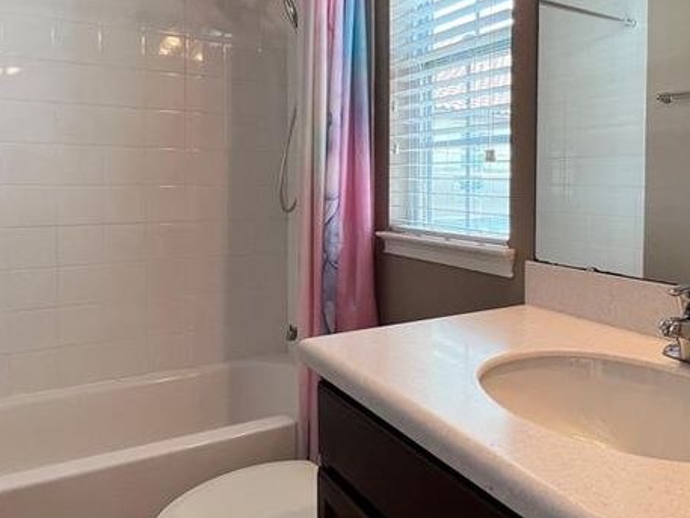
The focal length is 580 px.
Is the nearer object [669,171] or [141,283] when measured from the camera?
[669,171]

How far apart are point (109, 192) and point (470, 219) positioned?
1.50 meters

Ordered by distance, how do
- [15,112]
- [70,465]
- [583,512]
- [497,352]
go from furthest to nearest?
[15,112], [70,465], [497,352], [583,512]

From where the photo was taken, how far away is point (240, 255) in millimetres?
2622

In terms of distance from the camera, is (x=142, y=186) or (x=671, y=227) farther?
(x=142, y=186)

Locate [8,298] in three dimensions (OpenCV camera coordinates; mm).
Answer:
(-1166, 119, 2292)

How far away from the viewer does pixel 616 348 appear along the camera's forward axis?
3.18ft

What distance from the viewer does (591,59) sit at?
1.14 metres

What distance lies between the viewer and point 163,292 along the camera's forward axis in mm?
2513

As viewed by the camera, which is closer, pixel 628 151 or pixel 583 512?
pixel 583 512

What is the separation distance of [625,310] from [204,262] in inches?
73.4

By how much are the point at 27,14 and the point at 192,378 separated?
149 centimetres

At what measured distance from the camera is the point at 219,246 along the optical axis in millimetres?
2580

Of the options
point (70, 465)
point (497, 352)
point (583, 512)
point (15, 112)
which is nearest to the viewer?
point (583, 512)

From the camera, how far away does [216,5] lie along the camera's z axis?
2.44m

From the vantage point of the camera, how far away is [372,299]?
6.19 ft

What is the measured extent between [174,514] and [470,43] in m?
1.36

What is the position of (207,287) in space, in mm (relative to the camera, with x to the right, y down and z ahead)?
(-549, 102, 2582)

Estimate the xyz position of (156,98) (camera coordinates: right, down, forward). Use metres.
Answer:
(-0.72, -0.65, 2.39)

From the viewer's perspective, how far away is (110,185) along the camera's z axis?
2.37 meters

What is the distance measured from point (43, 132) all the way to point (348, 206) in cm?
120

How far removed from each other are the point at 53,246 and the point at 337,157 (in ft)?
3.87

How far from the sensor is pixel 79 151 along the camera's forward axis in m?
2.31
